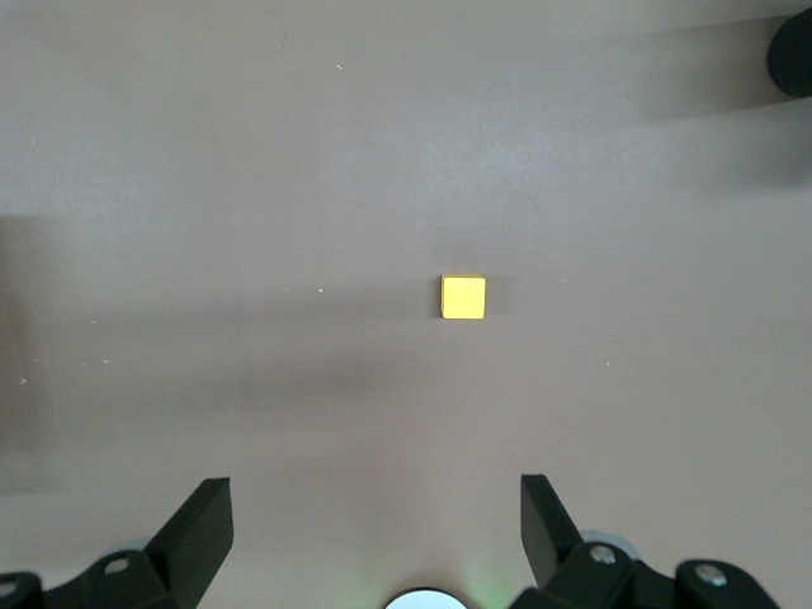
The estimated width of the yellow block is 0.052 meters.
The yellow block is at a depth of 0.599 meters.
